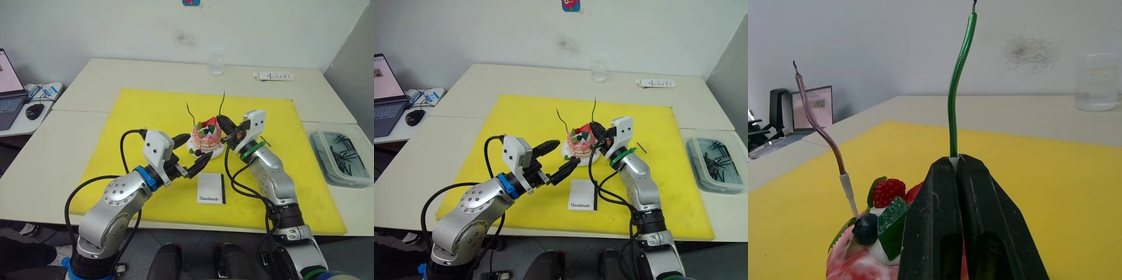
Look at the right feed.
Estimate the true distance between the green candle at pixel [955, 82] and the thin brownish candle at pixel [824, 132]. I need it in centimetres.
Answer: 10 centimetres
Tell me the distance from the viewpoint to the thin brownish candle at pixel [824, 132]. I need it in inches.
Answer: 6 inches
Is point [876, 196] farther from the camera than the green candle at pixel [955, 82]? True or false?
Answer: true
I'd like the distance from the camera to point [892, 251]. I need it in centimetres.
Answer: 10 centimetres
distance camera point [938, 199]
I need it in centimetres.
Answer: 7 centimetres
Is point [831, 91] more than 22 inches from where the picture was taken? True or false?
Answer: true
